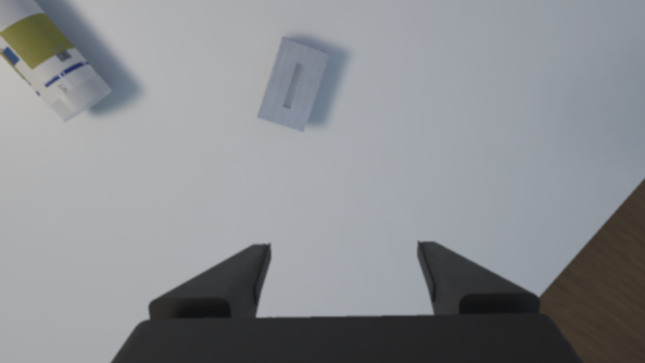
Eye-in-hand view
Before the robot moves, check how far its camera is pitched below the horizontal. 70 deg
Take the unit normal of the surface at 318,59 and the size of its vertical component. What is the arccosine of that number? 0 deg
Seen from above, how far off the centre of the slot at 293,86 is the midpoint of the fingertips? 28 mm
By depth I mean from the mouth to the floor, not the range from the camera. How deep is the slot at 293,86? 5 mm
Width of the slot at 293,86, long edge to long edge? 7 mm
